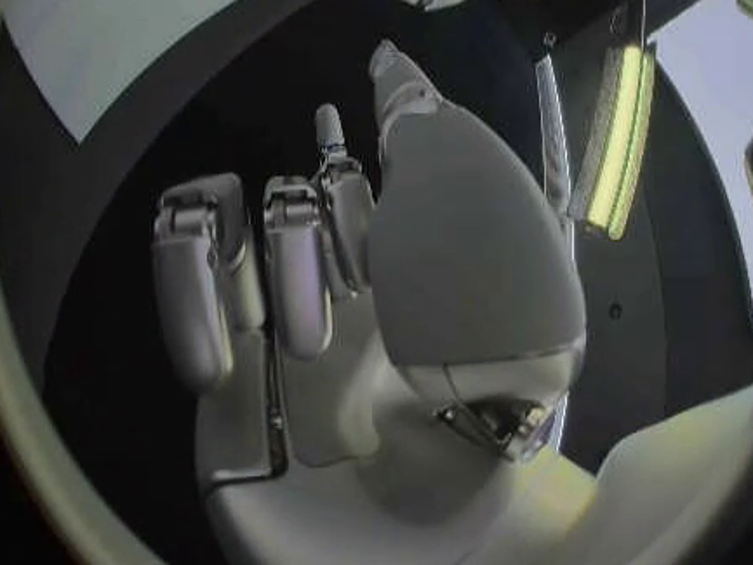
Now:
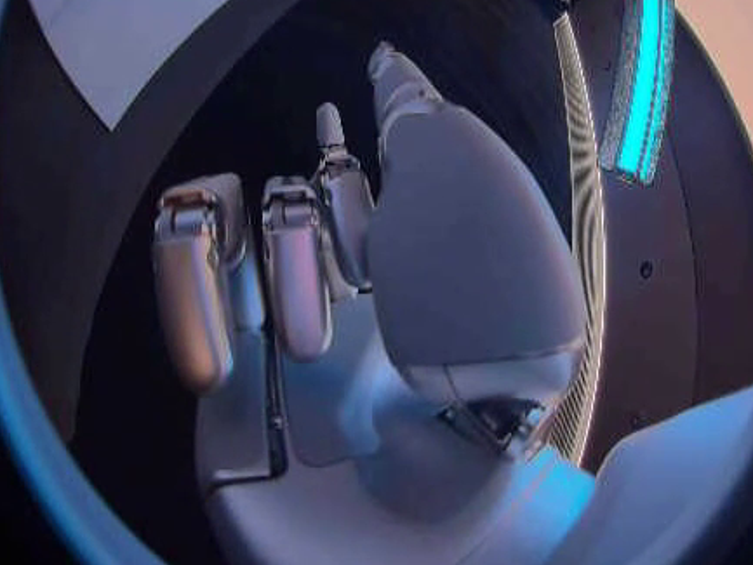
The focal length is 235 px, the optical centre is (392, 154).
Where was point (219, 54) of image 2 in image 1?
[192, 73]
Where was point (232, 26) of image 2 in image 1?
[206, 47]
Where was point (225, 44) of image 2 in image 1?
[198, 63]
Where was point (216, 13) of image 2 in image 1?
[190, 33]
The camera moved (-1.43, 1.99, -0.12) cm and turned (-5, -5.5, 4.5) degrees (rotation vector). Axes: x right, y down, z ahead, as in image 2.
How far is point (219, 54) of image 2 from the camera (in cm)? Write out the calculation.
Match in image 1: (192, 73)
Lens distortion: too large to triangulate
Depth ~ 24.6 cm
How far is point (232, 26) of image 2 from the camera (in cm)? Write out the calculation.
Match in image 1: (206, 47)
Lens distortion: too large to triangulate
Depth ~ 24.0 cm
